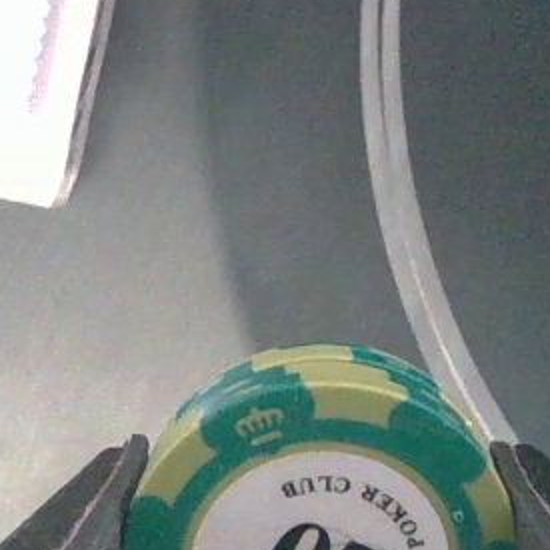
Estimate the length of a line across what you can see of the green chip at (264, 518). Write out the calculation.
Actual span ≈ 4.1 cm
Endpoints: (129, 518), (511, 518)
Span in the image = 511 − 129 = 382 px
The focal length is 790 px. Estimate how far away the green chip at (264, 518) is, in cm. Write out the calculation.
Depth = focal length × actual span ÷ span in the image = 790 × 4.1 ÷ 382 = 8.5 cm
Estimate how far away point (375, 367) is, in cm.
8.6
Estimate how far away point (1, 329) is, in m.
0.21
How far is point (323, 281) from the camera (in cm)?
20.8
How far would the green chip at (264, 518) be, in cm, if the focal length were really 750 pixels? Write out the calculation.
Depth = focal length × actual span ÷ span in the image = 750 × 4.1 ÷ 382 = 8.0 cm
